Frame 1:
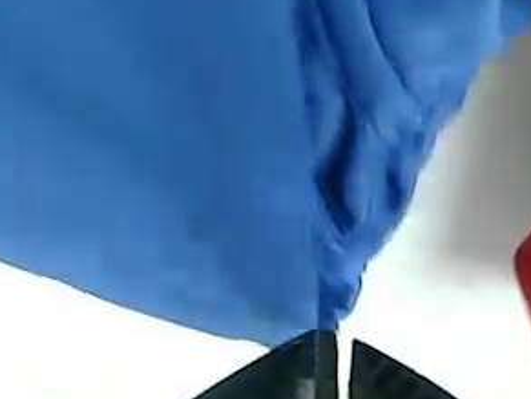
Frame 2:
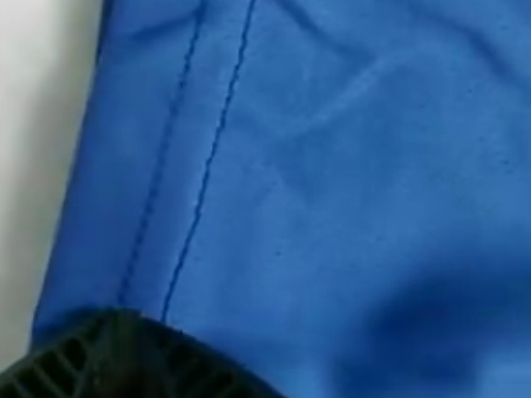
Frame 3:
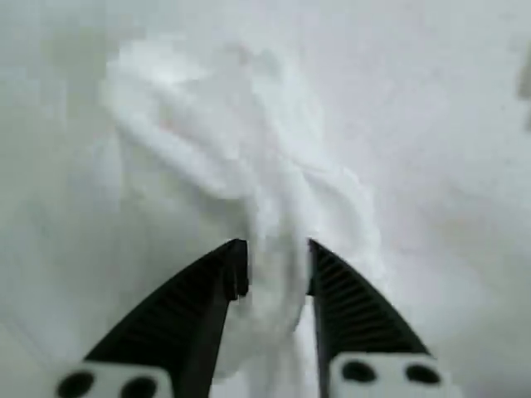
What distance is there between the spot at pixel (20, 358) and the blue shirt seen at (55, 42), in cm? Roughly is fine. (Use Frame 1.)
My estimate is 6 centimetres.

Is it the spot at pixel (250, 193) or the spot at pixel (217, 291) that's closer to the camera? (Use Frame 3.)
It looks like the spot at pixel (217, 291) is nearer.

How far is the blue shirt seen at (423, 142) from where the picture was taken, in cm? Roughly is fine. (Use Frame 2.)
14 centimetres.

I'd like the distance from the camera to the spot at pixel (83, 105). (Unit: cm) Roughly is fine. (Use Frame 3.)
15 centimetres or so.

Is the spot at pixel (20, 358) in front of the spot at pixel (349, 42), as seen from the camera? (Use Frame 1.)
no

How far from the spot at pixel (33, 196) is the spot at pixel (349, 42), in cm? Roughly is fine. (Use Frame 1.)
Around 6 centimetres.

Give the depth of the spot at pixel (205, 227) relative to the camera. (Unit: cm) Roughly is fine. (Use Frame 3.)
Approximately 17 centimetres.

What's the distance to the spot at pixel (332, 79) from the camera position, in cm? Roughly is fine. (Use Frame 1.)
It's 13 centimetres away.

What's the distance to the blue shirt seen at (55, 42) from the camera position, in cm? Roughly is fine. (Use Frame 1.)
Somewhere near 14 centimetres.

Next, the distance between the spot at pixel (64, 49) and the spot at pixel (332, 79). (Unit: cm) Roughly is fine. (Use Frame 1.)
Estimated: 4 centimetres.

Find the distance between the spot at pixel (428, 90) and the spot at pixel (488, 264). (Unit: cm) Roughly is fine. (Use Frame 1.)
Roughly 4 centimetres.

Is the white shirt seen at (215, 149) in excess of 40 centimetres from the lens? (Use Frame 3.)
no

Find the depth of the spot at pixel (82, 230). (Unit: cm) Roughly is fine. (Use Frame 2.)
Somewhere near 13 centimetres.

